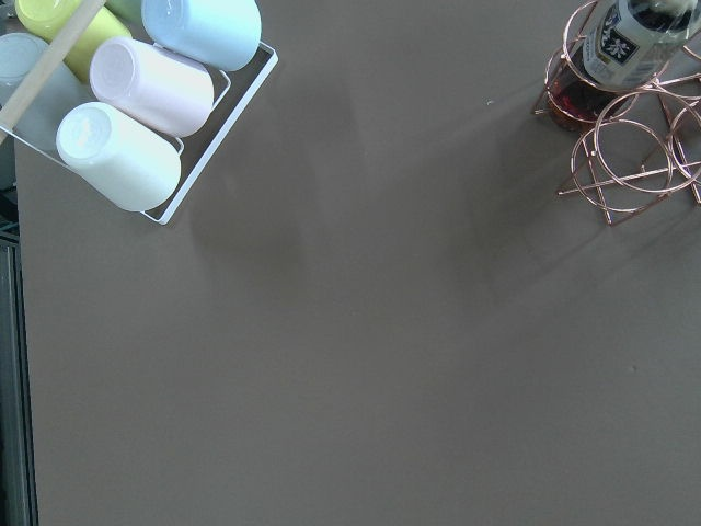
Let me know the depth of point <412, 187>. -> Point <412, 187> sits about 52.7 cm away.
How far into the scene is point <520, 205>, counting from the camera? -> It's about 51.2 cm away.
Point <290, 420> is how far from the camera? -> Somewhere near 50.2 cm.
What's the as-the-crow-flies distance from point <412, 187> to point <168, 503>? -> It's about 39.9 cm.
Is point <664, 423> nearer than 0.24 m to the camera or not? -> No
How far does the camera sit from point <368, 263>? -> The camera is 51.9 cm from point <368, 263>.
